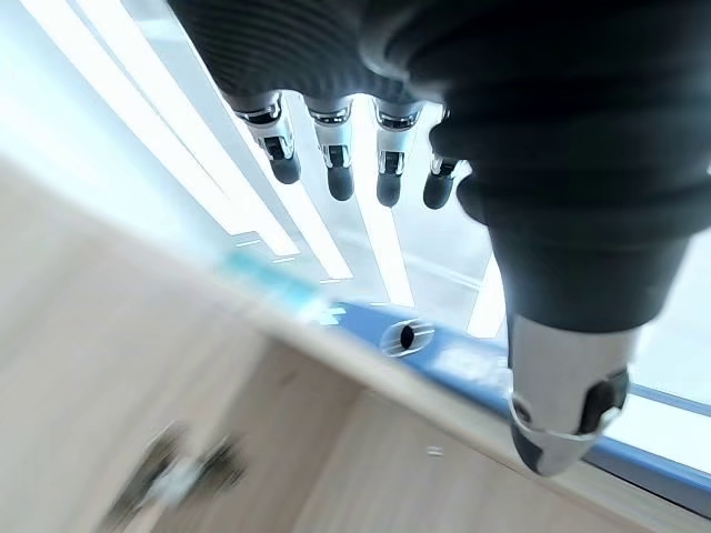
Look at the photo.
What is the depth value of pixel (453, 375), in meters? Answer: 0.232 meters.
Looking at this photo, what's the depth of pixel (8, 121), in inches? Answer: 7.0 inches.
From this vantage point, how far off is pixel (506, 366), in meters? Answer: 0.224 meters.
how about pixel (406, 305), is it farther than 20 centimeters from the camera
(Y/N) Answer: Y.
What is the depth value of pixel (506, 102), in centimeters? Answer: 5.2 centimeters.
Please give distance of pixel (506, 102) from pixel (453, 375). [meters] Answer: 0.204 meters.
